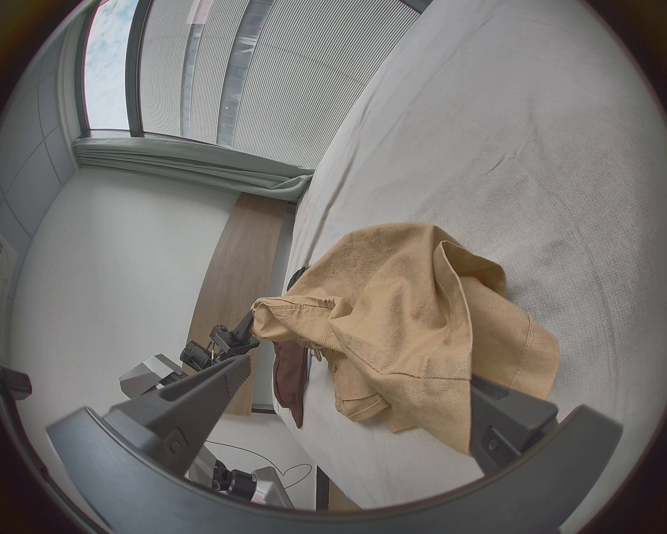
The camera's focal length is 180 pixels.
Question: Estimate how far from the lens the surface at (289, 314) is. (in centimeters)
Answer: 27.3 cm

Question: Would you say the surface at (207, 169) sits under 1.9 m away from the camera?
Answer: yes

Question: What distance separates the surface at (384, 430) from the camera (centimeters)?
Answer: 18.6 cm

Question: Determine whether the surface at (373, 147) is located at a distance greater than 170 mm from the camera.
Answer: yes

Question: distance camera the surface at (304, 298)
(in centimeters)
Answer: 28.1 cm

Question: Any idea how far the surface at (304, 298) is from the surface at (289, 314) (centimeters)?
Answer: 3.5 cm

